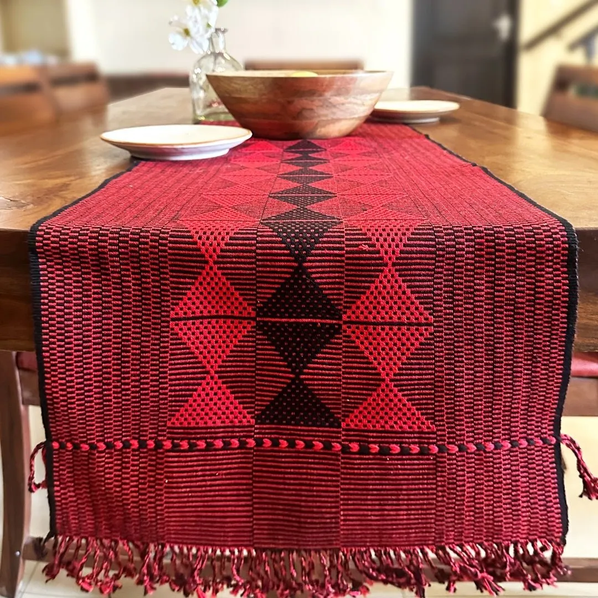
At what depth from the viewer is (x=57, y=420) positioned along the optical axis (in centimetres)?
57

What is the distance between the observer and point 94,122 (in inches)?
52.4

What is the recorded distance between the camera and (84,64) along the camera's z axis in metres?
2.15

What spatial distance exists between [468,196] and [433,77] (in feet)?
12.5

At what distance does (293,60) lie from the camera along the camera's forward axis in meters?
4.00

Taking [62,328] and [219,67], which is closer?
[62,328]

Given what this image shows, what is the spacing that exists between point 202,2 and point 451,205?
0.78 m

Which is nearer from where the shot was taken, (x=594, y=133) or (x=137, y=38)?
(x=594, y=133)

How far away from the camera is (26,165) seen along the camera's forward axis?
2.81 feet

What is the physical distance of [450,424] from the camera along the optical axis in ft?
1.82

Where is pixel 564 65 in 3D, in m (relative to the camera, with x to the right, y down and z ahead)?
(0.69, -0.61, 1.61)

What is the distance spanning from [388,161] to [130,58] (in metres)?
3.64

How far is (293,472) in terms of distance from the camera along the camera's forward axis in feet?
1.84

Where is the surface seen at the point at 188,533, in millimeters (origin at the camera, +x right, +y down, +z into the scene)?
(-103, 219, 579)

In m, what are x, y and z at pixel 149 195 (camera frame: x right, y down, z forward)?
(-0.15, -0.11, 0.64)

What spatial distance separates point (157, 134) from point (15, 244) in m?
0.43

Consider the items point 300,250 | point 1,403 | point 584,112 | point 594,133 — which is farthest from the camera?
point 584,112

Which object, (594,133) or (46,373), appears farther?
(594,133)

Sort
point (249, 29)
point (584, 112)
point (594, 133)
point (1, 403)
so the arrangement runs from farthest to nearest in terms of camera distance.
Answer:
point (249, 29), point (584, 112), point (594, 133), point (1, 403)

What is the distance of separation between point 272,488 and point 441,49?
4.06m

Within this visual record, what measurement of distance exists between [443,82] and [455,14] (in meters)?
0.42

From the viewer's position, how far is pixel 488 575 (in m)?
0.58

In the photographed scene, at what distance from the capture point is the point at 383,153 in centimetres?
91
